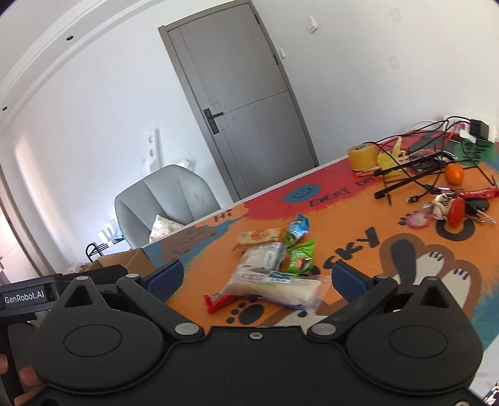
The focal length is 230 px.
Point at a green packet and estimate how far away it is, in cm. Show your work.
Pixel: (302, 253)
Edge pixels: (290, 256), (312, 257)
Apparent size = √((312 − 290)² + (257 − 256)²) = 22 px
True size ≈ 3.1 cm
Depth = focal length × true size ÷ apparent size = 230 × 3.1 ÷ 22 = 32.4 cm
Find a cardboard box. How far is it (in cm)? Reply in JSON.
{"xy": [136, 261], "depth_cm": 33.4}
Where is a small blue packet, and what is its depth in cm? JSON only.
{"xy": [298, 227], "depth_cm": 38.1}
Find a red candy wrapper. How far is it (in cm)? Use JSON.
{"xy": [215, 302], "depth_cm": 30.2}
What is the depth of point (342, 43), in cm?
87.0
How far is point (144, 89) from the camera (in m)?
1.68
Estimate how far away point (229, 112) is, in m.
1.88
